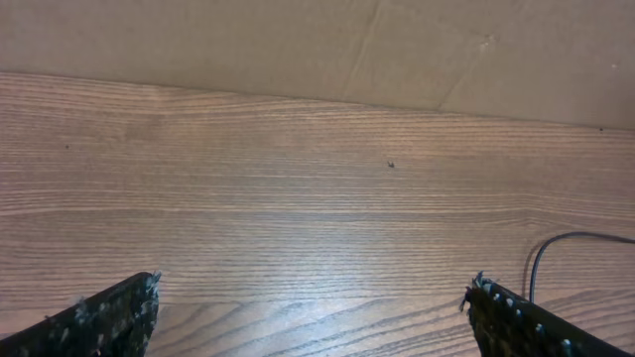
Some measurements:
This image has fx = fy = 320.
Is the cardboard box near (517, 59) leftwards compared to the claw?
no

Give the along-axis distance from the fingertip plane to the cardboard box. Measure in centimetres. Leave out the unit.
35.4

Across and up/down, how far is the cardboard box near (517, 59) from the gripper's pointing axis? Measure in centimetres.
right: 24.8, up: 3.2

